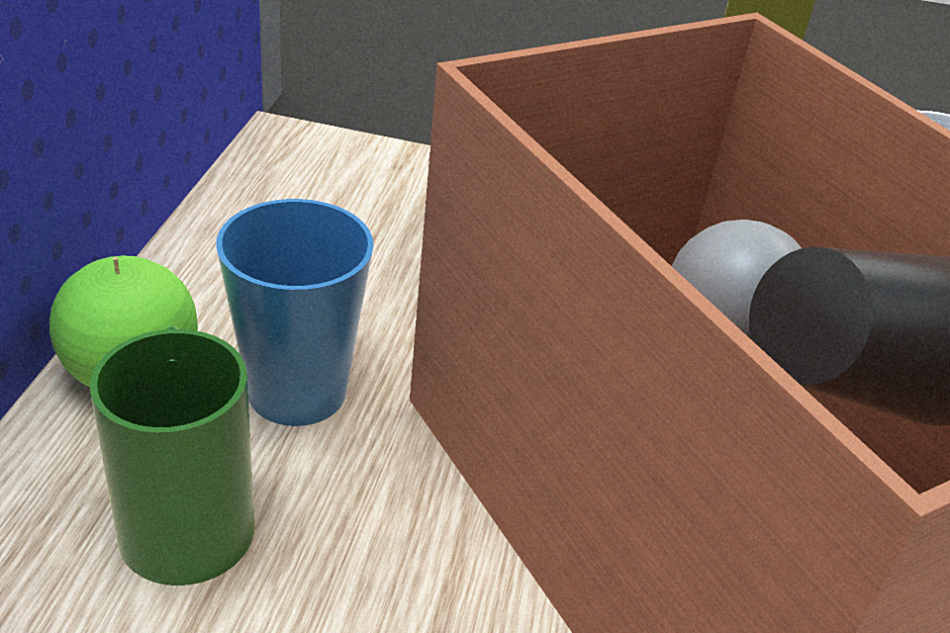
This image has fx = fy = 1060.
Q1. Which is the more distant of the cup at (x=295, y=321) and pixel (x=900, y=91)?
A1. pixel (x=900, y=91)

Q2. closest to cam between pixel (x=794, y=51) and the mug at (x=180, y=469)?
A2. the mug at (x=180, y=469)

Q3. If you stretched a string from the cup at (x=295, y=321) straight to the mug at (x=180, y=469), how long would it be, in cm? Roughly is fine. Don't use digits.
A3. eleven centimetres

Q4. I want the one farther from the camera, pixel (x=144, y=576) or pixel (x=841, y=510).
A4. pixel (x=144, y=576)

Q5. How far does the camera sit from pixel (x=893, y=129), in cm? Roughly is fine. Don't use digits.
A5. fifty-two centimetres

